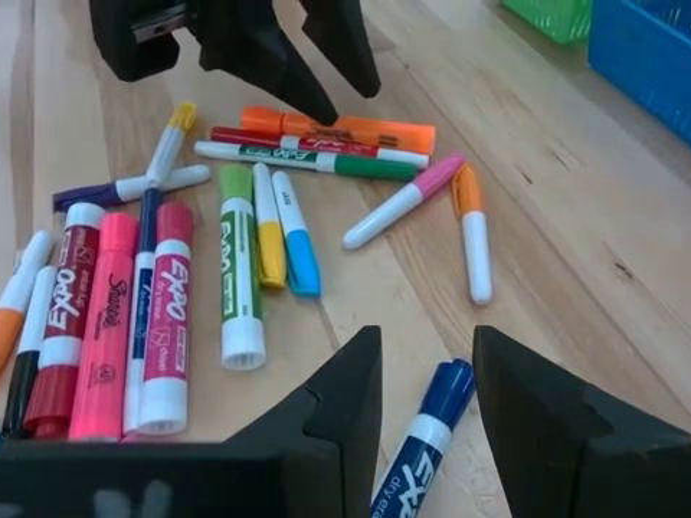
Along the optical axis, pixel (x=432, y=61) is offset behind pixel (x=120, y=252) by 10.1 centimeters.
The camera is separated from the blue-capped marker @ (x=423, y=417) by 17.8 centimeters.
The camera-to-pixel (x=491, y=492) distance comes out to 17.3 centimeters.
